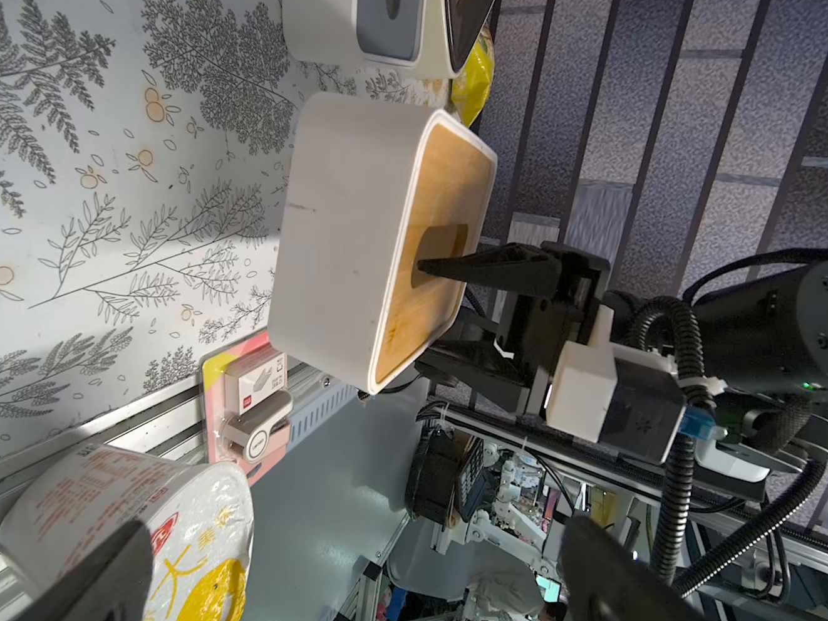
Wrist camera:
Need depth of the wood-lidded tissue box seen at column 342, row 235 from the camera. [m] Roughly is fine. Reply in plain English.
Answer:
That's 0.18 m.
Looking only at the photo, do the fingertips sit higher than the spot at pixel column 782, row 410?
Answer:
No.
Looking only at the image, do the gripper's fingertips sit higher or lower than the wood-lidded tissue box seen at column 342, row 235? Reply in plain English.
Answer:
In the image, the gripper's fingertips appear lower than the wood-lidded tissue box seen at column 342, row 235.
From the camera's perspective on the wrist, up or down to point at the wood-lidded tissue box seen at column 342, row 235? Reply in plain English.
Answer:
Up, in the camera frame.
